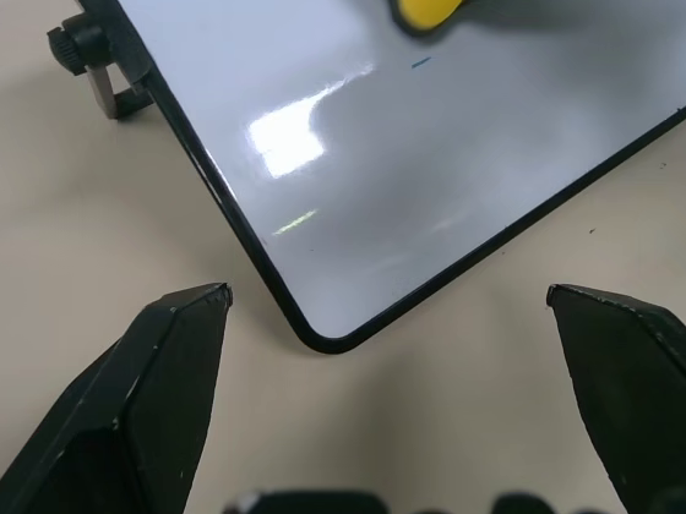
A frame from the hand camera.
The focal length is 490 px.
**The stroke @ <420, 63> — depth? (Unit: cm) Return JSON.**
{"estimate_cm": 15.7}

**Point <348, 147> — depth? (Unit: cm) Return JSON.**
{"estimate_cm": 14.9}

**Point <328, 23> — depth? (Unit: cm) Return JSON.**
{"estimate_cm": 14.9}

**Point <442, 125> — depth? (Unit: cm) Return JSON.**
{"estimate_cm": 15.8}

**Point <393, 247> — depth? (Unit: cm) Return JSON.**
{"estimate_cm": 15.1}

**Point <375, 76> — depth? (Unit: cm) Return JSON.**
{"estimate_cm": 15.3}

